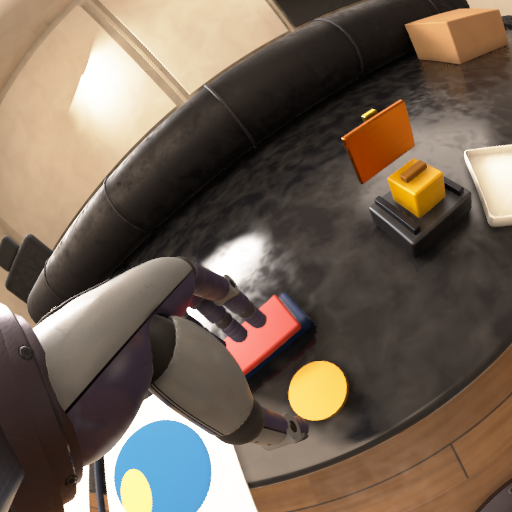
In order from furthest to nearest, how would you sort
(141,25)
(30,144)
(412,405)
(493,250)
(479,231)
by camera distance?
1. (30,144)
2. (141,25)
3. (479,231)
4. (493,250)
5. (412,405)

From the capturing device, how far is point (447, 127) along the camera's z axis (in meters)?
0.318

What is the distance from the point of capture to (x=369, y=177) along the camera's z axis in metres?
0.271

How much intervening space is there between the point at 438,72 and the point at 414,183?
60.3 centimetres

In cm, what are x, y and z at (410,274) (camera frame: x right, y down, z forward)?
(17.2, 2.1, 24.0)

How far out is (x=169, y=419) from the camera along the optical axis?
0.997ft

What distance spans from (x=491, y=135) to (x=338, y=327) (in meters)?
0.409

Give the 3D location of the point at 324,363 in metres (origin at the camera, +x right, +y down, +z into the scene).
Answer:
(0.071, 0.111, 0.235)

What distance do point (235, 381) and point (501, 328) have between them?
0.243 metres

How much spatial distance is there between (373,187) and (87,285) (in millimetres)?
988

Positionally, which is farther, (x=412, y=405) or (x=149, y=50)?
(x=149, y=50)

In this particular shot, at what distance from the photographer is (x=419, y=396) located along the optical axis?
0.538ft

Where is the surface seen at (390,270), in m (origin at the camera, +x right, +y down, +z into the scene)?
(0.155, 0.017, 0.259)

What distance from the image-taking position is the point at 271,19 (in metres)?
1.774

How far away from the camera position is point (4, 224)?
225.8 cm

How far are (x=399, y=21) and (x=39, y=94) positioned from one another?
3183mm

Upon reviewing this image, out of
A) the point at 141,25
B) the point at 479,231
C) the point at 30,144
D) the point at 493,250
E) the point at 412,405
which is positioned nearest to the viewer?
the point at 412,405

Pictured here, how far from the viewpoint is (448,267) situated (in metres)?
0.214

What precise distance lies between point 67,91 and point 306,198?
2.916 metres

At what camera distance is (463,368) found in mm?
151

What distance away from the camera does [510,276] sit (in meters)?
0.158

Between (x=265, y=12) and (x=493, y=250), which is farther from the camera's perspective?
(x=265, y=12)

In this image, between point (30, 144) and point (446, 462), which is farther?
point (30, 144)
